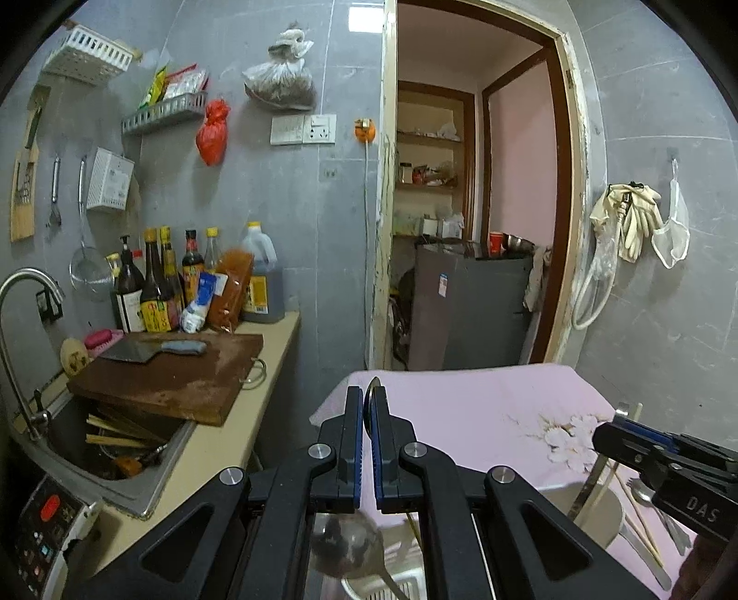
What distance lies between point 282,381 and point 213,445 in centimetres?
55.1

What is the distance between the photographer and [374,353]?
0.85m

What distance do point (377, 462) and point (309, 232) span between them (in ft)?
2.29

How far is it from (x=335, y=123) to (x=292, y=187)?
0.20 m

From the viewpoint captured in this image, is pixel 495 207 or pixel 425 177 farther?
pixel 425 177

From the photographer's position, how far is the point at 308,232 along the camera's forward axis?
0.70 metres

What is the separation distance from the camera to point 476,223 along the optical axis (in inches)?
72.70

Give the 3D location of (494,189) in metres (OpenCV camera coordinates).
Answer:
(0.869, -0.881, 1.610)

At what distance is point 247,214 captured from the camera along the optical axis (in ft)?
2.19

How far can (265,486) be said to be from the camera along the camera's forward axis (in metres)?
0.07

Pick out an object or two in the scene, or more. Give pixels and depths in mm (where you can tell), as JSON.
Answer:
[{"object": "metal spoon", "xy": [350, 544], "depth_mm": 107}, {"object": "sink", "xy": [110, 452]}, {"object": "tap", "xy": [32, 272]}, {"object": "white utensil holder", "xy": [413, 581]}, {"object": "doorway", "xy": [475, 207], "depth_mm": 1821}, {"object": "cleaver", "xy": [152, 353], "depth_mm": 431}]

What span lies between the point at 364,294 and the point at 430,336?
0.76 metres

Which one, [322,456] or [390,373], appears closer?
[322,456]

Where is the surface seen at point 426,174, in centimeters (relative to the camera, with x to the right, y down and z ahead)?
(45.7, -108.2, 185.0)

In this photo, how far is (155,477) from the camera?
0.733ft

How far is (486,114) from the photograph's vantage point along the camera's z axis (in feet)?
4.83

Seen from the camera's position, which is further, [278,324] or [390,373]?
[278,324]

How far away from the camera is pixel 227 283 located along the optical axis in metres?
0.60
